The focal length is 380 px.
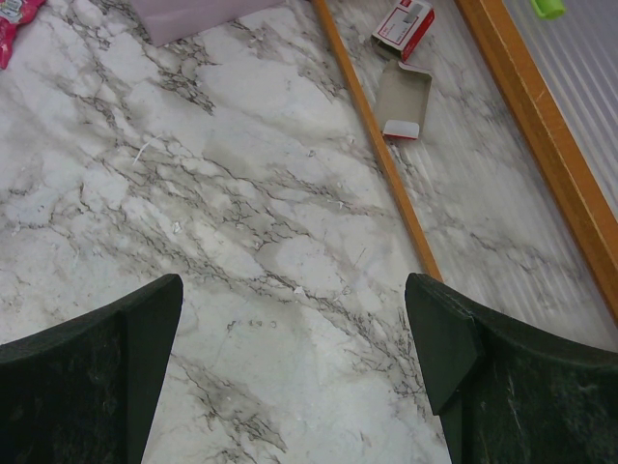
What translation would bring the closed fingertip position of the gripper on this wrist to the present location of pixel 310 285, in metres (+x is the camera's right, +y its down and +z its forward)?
(0.006, 0.028, 0.193)

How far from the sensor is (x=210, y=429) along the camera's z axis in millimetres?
303

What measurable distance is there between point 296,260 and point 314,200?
0.197 ft

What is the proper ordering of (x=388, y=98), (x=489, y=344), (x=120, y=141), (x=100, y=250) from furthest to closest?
(x=388, y=98), (x=120, y=141), (x=100, y=250), (x=489, y=344)

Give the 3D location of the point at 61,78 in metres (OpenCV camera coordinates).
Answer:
(-0.236, -0.146, 0.355)

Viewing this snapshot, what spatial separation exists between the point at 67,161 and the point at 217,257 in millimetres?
161

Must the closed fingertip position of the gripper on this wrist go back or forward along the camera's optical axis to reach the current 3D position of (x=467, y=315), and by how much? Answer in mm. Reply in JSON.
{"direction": "back", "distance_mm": 52}

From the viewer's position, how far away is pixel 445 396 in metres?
0.11

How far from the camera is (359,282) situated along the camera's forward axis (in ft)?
1.15

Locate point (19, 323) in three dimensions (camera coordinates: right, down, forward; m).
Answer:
(-0.234, 0.072, 0.302)

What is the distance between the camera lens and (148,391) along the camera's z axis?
0.379 feet

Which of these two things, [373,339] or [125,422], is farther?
[373,339]

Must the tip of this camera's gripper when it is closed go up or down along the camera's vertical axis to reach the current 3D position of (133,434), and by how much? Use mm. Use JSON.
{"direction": "down", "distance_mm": 38}

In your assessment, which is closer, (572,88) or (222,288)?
(222,288)

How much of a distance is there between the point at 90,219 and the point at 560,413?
0.36 m

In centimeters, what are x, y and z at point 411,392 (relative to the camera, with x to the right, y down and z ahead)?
(8.9, 14.0, 33.2)

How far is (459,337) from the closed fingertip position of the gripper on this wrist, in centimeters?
6.8

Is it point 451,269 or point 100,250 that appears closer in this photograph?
point 100,250

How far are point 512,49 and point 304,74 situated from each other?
213mm

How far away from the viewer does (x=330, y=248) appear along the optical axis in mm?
353

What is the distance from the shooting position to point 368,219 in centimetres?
36.6

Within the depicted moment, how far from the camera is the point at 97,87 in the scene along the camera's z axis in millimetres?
358

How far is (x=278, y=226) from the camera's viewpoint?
35.1 centimetres

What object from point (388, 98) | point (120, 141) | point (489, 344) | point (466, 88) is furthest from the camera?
point (466, 88)

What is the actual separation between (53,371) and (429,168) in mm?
371

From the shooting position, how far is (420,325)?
0.13 meters

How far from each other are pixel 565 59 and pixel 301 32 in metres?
0.31
